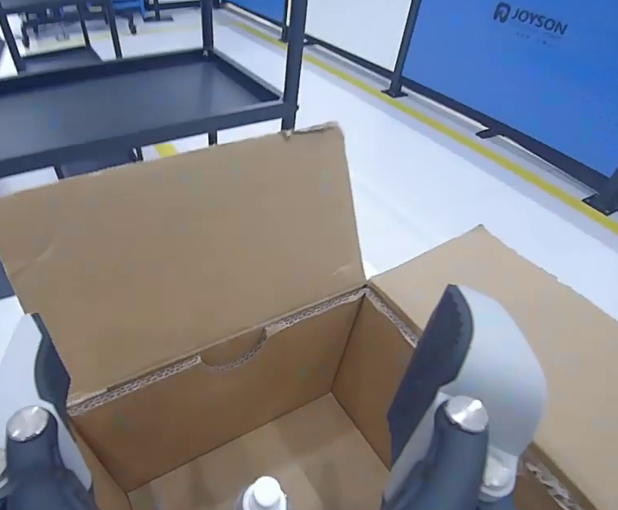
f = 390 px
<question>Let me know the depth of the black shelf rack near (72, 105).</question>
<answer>Approximately 63.2 cm.</answer>
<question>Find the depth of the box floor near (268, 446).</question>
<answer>Approximately 35.1 cm.</answer>
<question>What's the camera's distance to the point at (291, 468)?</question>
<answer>Approximately 34.1 cm.</answer>
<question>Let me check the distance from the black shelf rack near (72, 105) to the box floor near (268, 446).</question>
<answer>Approximately 63.4 cm.</answer>
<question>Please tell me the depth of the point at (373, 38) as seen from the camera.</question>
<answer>Approximately 269.2 cm.</answer>
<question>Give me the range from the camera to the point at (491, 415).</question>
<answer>Approximately 8.2 cm.</answer>
